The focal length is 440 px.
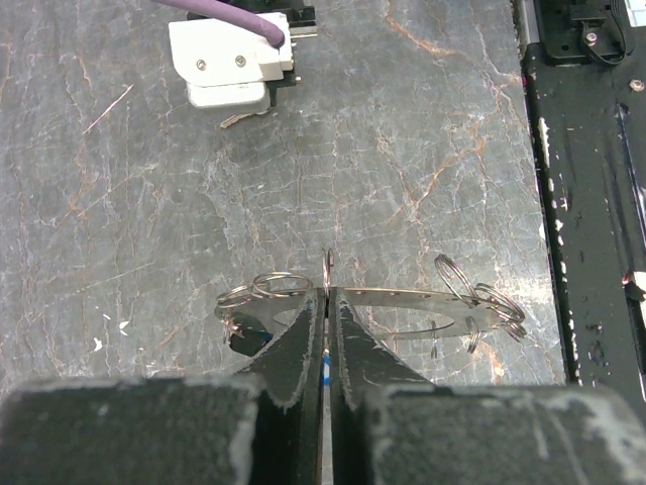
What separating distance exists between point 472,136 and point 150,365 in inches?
12.42

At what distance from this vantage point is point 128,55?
45.3 cm

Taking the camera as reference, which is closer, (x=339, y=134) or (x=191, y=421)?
(x=191, y=421)

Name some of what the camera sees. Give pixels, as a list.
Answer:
- keyring (404, 293)

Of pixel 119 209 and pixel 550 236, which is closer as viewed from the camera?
pixel 550 236

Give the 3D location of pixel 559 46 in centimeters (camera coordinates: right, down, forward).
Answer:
(20.1, -16.6, 36.4)

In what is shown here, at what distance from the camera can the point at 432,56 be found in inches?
15.42

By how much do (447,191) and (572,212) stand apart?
0.094m

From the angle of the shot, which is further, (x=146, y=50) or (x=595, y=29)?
(x=146, y=50)

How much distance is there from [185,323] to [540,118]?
33.1cm

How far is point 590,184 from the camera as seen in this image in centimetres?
32.8

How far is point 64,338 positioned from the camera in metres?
0.357

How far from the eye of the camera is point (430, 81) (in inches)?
15.07

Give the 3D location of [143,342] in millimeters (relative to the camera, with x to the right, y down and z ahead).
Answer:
(-141, 78, 345)

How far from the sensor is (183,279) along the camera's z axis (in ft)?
1.174

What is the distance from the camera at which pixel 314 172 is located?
371mm

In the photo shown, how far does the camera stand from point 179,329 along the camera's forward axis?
34.4cm
